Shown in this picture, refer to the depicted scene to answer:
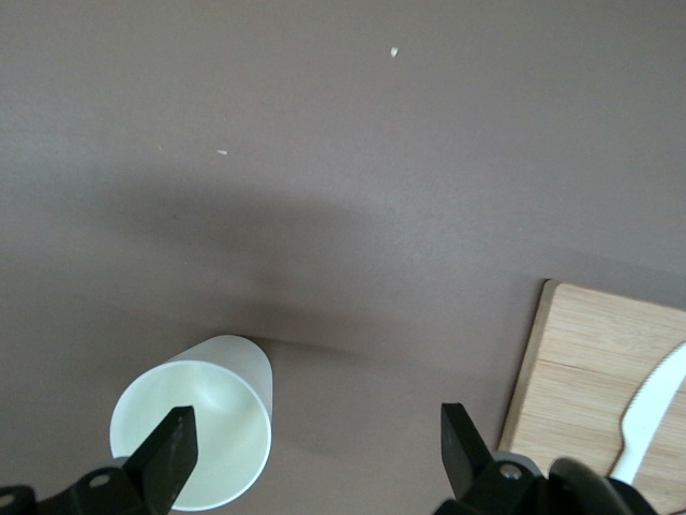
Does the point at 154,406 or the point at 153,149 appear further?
the point at 153,149

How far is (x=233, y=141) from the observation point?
0.857ft

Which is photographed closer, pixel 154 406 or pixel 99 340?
pixel 154 406

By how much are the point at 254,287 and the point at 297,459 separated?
4.75 inches

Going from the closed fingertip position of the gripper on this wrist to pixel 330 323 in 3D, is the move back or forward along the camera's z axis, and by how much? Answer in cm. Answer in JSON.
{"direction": "forward", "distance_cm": 10.8}

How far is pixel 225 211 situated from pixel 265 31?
0.377ft

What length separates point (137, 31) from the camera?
0.254 metres

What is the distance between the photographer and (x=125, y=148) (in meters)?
0.259

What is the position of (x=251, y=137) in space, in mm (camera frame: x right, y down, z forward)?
(-59, -77, 261)

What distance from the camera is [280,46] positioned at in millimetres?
258

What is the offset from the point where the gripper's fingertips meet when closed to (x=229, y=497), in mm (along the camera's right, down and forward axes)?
(-43, 51, 28)

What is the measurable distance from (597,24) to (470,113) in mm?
100

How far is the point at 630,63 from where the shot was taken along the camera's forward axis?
266 millimetres

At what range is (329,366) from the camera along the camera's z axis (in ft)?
0.899

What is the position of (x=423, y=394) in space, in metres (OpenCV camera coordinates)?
(0.052, 0.090, 0.277)

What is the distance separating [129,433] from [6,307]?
141 millimetres

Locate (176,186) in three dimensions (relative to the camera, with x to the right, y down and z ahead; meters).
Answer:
(-0.107, -0.046, 0.262)

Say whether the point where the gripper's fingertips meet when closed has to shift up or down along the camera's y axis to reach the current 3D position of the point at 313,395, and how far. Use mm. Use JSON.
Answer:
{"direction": "down", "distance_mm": 31}

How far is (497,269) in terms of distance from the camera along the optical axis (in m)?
0.272

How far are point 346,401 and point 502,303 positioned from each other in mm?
122

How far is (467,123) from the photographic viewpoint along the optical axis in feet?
0.869

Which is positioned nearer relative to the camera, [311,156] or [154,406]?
[154,406]

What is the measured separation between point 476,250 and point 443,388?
0.312 feet

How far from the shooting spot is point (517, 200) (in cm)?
26.9

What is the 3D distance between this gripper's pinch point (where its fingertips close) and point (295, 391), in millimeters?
116
